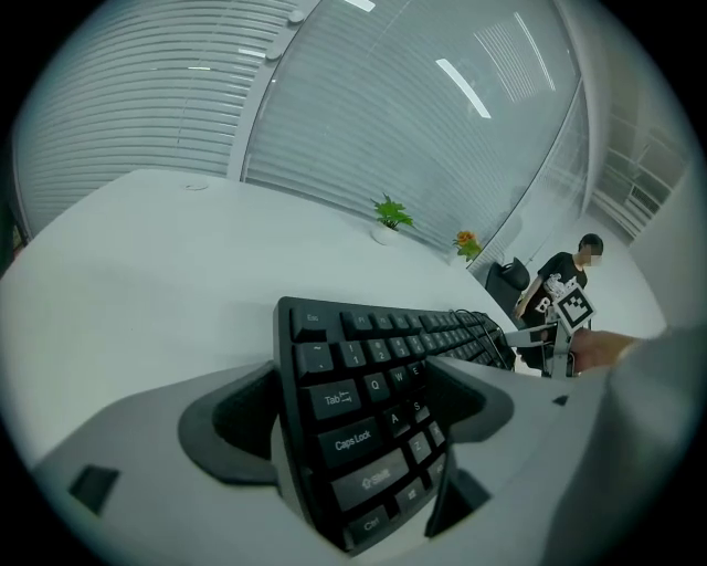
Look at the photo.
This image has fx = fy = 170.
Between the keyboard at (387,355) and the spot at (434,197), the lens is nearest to the keyboard at (387,355).
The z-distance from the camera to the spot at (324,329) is 4.0 inches.
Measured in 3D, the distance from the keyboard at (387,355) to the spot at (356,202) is 19.2 inches.
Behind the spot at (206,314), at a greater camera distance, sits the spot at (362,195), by 14.2 inches.
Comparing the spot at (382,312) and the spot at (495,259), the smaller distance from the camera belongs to the spot at (382,312).
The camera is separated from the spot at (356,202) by 19.4 inches.
